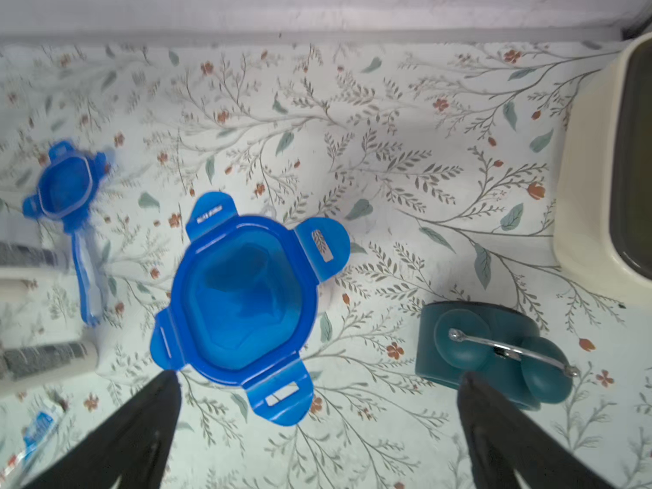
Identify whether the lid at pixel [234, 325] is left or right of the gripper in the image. left
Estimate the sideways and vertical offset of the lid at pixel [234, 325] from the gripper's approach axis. 4.7 cm left / 2.8 cm down
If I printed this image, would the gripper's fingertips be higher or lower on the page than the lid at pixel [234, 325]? lower
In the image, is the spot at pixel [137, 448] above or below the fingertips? below
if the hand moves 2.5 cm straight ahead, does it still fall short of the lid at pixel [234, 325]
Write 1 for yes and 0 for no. 1
